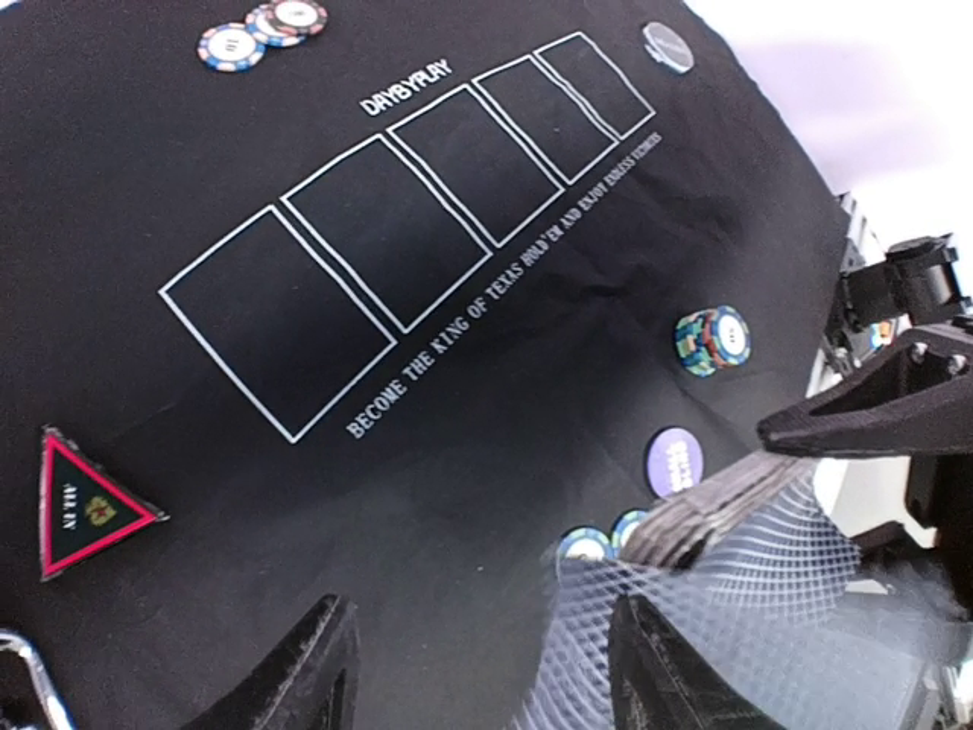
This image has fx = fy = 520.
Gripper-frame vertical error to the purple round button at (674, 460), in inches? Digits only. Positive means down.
+4.1

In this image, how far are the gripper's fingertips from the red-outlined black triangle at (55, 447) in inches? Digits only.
7.6

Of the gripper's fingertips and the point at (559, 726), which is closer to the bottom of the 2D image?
the point at (559, 726)

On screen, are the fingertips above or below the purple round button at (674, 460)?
below

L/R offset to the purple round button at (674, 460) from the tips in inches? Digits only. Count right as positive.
+4.7

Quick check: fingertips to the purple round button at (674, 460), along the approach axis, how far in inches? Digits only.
7.5

